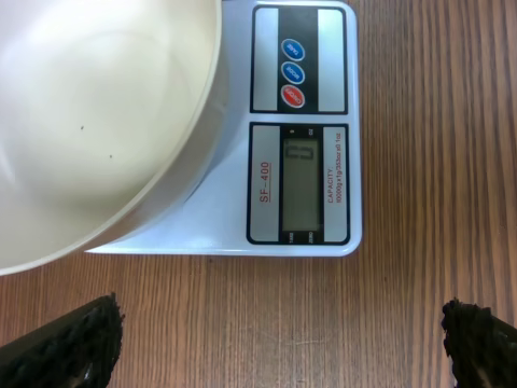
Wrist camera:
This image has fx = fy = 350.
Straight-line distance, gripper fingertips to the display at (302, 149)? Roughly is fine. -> 5 in in a straight line.
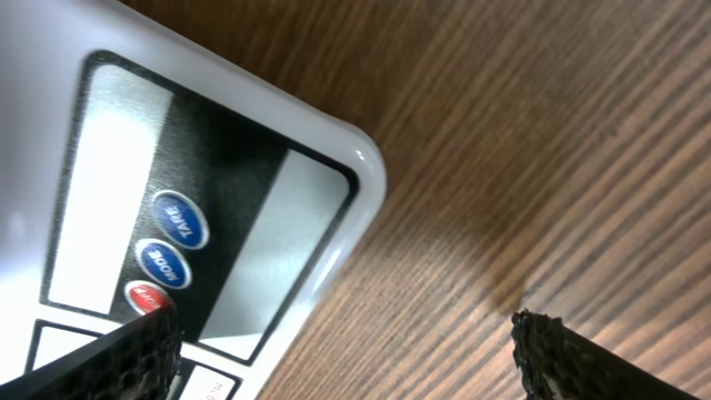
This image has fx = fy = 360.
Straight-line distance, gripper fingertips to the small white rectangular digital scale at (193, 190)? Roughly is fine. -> 2 in in a straight line.
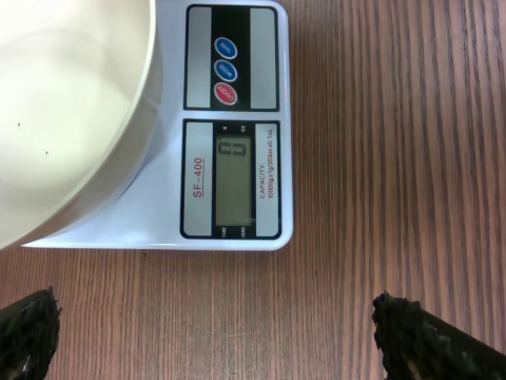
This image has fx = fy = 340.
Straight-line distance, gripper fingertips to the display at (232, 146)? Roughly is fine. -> 5 in in a straight line.
